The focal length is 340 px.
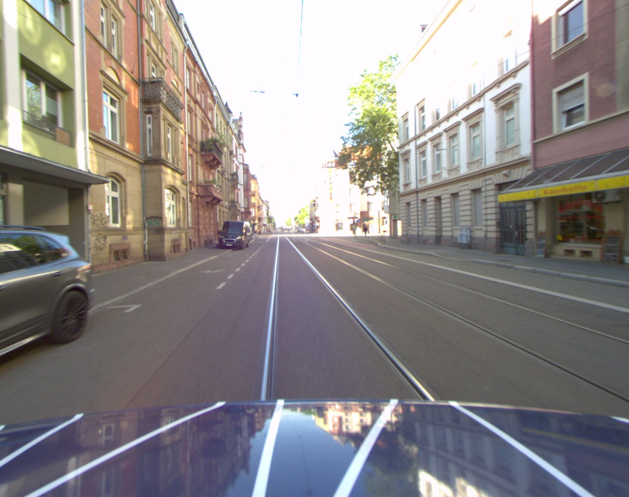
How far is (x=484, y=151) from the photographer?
18845 millimetres

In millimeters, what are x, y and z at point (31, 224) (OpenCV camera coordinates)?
(-9896, -827, 10652)

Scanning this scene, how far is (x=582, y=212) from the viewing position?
14932 mm

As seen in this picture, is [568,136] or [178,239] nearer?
[568,136]

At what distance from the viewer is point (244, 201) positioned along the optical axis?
59024 mm

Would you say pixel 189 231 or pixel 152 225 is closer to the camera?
pixel 152 225

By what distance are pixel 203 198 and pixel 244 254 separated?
28.9 feet

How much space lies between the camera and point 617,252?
12039 mm

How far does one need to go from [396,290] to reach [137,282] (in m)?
8.22

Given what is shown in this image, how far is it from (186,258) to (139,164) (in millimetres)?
6143

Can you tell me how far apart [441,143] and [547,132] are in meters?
9.11

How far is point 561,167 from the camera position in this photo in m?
13.9

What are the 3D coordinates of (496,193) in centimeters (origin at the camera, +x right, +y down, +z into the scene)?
(903, -284, 1795)

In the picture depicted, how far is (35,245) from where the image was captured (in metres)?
4.29

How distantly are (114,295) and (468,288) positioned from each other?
939 cm

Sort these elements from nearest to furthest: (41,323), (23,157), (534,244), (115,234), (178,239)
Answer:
1. (41,323)
2. (23,157)
3. (115,234)
4. (534,244)
5. (178,239)

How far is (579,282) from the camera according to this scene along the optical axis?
995 centimetres

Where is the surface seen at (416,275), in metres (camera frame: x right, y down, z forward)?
(3.26, 0.87, 11.51)

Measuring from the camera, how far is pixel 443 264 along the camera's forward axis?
14624mm

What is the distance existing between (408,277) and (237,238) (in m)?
18.7

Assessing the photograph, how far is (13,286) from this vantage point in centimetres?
367

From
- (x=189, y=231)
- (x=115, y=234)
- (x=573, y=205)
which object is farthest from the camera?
(x=189, y=231)

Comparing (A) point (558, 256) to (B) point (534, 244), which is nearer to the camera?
(A) point (558, 256)
